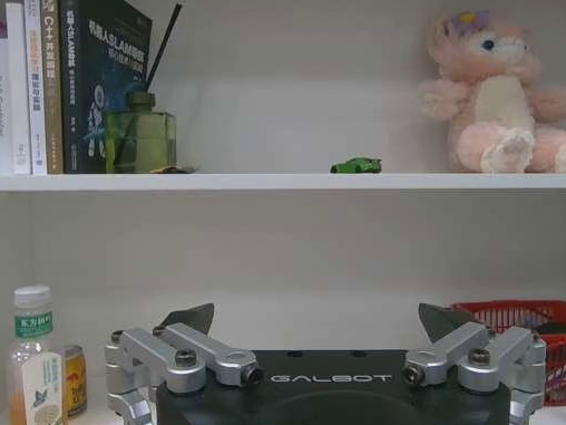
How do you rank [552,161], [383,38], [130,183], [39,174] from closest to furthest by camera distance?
1. [130,183]
2. [39,174]
3. [552,161]
4. [383,38]

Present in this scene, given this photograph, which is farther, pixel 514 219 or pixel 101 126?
pixel 514 219

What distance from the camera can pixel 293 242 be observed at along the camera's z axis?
2.544ft

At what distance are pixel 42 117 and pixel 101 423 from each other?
0.42 metres

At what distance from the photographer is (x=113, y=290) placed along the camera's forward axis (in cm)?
76.6

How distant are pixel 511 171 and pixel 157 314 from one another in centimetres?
60.7

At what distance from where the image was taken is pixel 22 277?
72.1 centimetres

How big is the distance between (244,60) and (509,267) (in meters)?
0.61

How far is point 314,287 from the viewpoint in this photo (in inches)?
30.82

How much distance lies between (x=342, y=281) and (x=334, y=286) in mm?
16

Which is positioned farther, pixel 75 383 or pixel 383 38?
pixel 383 38

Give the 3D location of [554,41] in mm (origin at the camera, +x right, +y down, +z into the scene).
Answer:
(489, -307, 770)

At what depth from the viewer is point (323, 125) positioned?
76.4cm

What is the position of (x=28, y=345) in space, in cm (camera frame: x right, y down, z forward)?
(-31.3, 16.3, 54.4)

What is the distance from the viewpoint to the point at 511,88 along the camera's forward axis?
65.8 cm

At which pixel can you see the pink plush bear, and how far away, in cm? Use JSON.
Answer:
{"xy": [499, 94], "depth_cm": 65.6}

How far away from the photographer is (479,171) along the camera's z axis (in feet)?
1.98

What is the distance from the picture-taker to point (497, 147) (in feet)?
1.85
